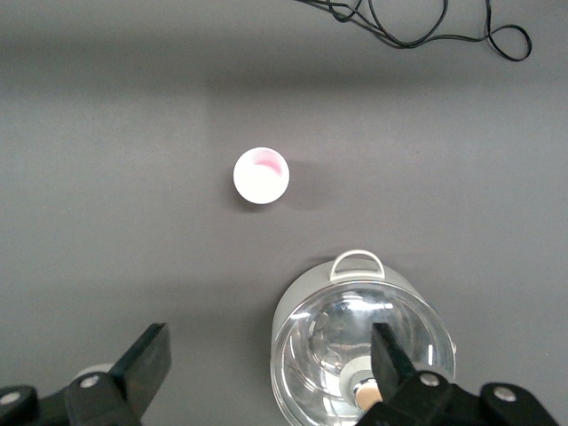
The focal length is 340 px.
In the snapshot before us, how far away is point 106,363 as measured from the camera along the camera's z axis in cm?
58.4

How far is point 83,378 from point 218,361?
517 millimetres

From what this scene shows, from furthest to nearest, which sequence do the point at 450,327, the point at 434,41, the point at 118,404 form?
the point at 450,327, the point at 434,41, the point at 118,404

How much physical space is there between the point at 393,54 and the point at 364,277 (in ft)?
1.154

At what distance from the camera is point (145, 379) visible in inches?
4.98

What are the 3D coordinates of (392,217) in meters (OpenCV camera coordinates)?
(0.173, 0.006, 0.558)

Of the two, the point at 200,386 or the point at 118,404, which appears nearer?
the point at 118,404

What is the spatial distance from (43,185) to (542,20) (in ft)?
2.748

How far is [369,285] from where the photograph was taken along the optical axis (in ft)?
1.452

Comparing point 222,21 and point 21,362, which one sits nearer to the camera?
point 222,21

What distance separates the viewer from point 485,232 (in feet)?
1.831

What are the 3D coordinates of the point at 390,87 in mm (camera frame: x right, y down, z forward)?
(165, -201, 540)

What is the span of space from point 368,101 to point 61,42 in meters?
0.496

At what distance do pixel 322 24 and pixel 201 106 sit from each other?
230mm

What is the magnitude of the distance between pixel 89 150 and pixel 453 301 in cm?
64.9

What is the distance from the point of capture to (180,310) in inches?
22.61

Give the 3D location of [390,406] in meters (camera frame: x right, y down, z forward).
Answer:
(0.027, 0.050, 0.090)

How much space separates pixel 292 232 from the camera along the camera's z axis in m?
0.562

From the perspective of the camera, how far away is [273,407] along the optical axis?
58.9 centimetres

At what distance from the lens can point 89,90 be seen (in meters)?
0.545

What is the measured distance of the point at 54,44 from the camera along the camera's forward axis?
54.0 centimetres

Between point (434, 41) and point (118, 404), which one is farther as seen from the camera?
point (434, 41)

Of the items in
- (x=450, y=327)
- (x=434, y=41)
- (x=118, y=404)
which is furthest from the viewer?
(x=450, y=327)
